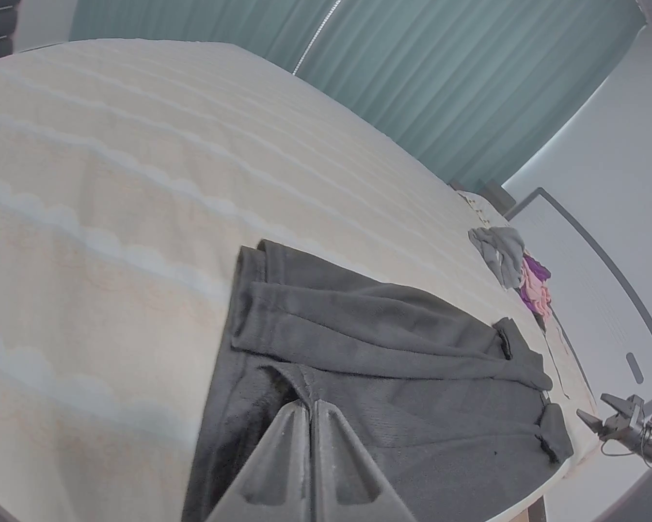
Which one is more distant from the lens: the spot at (168, 371) or the spot at (276, 133)?
(1) the spot at (276, 133) (2) the spot at (168, 371)
1
Of the two, the spot at (351, 329) and the spot at (182, 180), which one is farther back?
(1) the spot at (182, 180) (2) the spot at (351, 329)
1
How much further away from here is the spot at (271, 95) than the spot at (318, 327)?
(1) 11.8 cm (2) 17.2 cm (3) 36.3 cm (4) 25.0 cm
3
depth of the spot at (203, 314)
(1) 2.9 cm (2) 1.4 cm (3) 12.4 cm (4) 6.0 cm
3
Based on this photo, what's the distance between the spot at (276, 133) and the spot at (271, 95)?
(1) 14.1 cm (2) 23.9 cm
2
